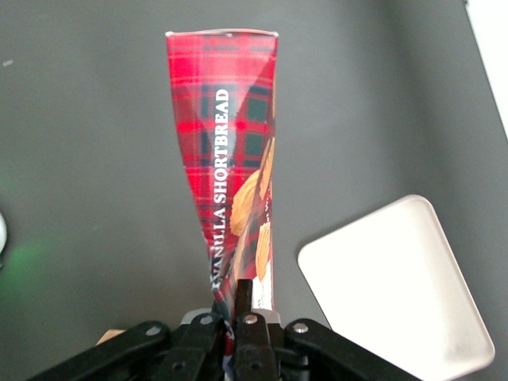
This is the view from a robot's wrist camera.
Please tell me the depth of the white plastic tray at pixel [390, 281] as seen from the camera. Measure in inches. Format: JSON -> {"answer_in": 23.3}
